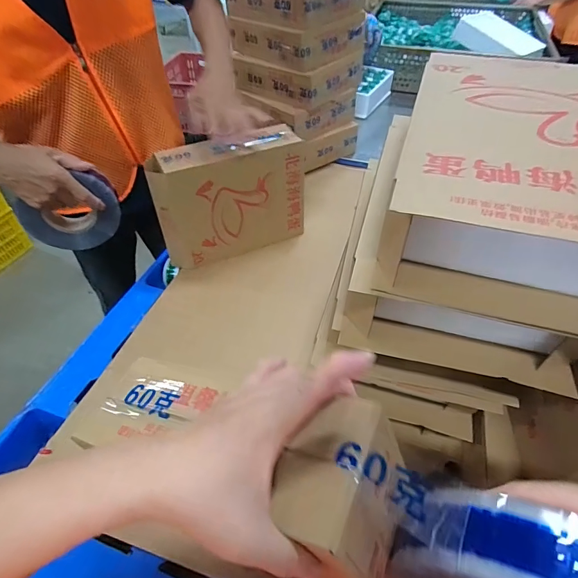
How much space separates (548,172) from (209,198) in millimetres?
611

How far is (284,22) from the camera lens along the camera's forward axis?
95.4 centimetres

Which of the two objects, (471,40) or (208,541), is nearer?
(208,541)

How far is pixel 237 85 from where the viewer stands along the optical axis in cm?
109.1

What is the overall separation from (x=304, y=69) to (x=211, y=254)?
0.54 meters

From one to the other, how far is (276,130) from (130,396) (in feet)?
2.26

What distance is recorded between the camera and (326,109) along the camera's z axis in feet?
3.58

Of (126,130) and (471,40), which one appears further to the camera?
(471,40)

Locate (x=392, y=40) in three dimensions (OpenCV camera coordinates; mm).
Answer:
(500, -1204, 1873)

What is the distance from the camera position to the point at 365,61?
1501 millimetres

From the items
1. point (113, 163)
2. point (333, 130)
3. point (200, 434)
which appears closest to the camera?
point (200, 434)

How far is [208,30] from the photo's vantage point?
0.81m

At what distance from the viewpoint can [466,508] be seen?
0.711 ft

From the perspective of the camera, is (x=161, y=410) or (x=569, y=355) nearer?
(x=161, y=410)

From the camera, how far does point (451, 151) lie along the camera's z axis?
0.34m

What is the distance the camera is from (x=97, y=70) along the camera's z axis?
0.75 meters

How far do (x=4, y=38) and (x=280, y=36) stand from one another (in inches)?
24.08

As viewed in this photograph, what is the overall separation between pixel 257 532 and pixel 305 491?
3.6cm

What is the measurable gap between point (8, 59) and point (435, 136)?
74.4 cm

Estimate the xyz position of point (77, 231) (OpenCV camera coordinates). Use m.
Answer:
(-0.393, -0.107, 0.717)

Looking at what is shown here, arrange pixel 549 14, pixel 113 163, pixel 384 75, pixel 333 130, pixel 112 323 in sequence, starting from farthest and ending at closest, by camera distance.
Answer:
1. pixel 549 14
2. pixel 384 75
3. pixel 333 130
4. pixel 113 163
5. pixel 112 323

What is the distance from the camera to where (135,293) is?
84.3 centimetres

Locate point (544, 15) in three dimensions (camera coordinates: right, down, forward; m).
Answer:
(1.313, -1.406, 1.987)
